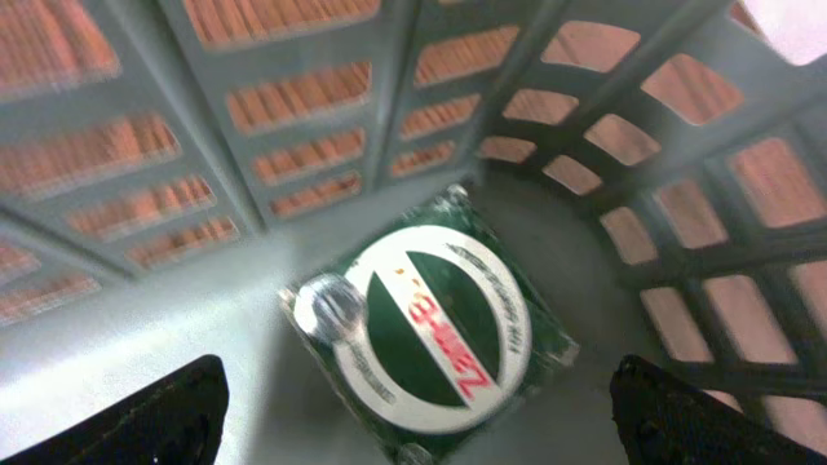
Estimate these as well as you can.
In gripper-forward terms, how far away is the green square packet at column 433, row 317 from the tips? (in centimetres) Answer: around 2.8 centimetres
